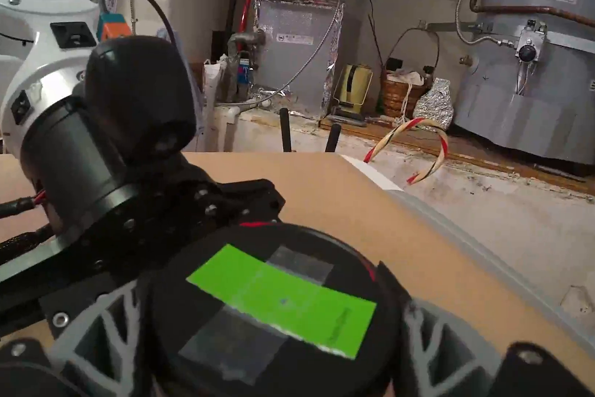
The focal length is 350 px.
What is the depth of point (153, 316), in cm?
9.1
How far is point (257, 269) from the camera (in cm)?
10.6
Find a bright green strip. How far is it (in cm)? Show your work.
Location: (282, 307)
Endpoints: (200, 267), (365, 333)
Size in the image = √((365 − 200)² + (333 − 267)²) = 178 px
Actual size ≈ 5.0 cm
Distance = focal length × actual size ÷ size in the image = 350 × 5.0 ÷ 178 = 9.8 cm
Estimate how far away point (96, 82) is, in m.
0.119
